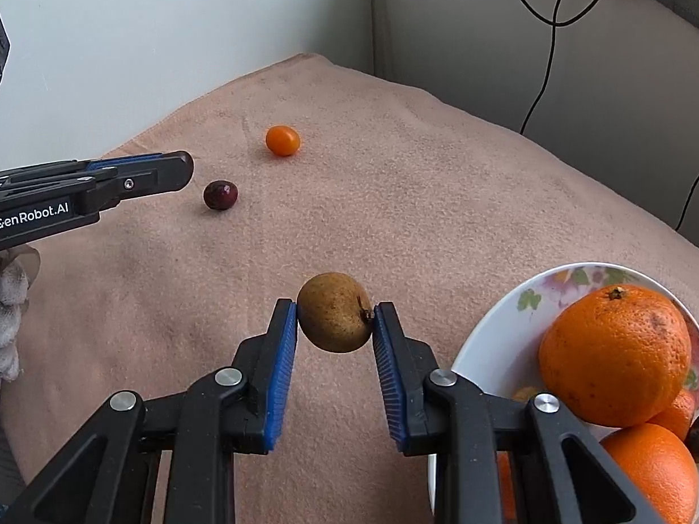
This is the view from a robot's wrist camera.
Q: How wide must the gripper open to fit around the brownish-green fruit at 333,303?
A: 2.6 cm.
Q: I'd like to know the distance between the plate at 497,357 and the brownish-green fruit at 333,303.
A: 8.3 cm.
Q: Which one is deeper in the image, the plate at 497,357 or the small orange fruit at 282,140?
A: The small orange fruit.
